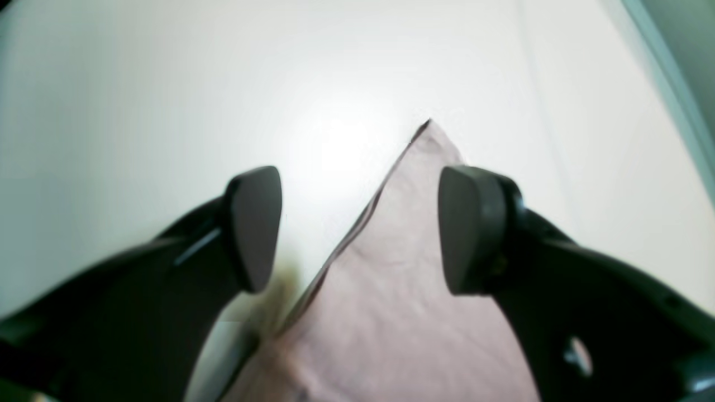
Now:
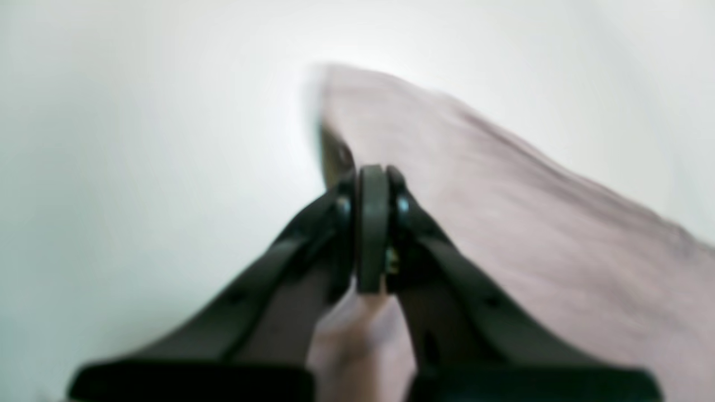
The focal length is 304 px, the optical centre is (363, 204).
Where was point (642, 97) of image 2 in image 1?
[571, 204]
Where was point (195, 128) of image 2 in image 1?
[334, 150]
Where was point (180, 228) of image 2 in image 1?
[313, 208]
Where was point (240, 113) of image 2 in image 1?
[361, 149]
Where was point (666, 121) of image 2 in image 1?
[581, 221]
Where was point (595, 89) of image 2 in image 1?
[548, 191]
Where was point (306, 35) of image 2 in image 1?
[405, 115]
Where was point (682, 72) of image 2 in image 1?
[594, 195]
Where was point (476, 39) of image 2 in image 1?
[493, 145]
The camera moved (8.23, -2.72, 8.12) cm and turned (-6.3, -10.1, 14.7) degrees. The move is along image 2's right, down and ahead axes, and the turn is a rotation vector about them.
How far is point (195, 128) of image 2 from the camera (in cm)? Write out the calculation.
In image 1: (334, 150)
Lens distortion: small
Without the rotation = (334, 150) rotated by (6.3, 10.1, -14.7) degrees = (370, 118)
Shift in x = 370 − 195 = 175 px
Pixels from centre = 370 − 363 = 7 px
Depth = (focal length × move right − pixels from centre × move ahead) / shift = (304 × 8.23 − 7 × 8.12) / 175 = (2501.92 − 56.84) / 175 = 2445.08 / 175 = 14.0 cm
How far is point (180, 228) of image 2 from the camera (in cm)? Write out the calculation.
In image 1: (313, 208)
Lens distortion: small
Without the rotation = (313, 208) rotated by (6.3, 10.1, -14.7) degrees = (365, 181)
Shift in x = 365 − 180 = 185 px
Pixels from centre = 365 − 363 = 2 px
Depth = (focal length × move right − pixels from centre × move ahead) / shift = (304 × 8.23 − 2 × 8.12) / 185 = (2501.92 − 16.24) / 185 = 2485.68 / 185 = 13.4 cm
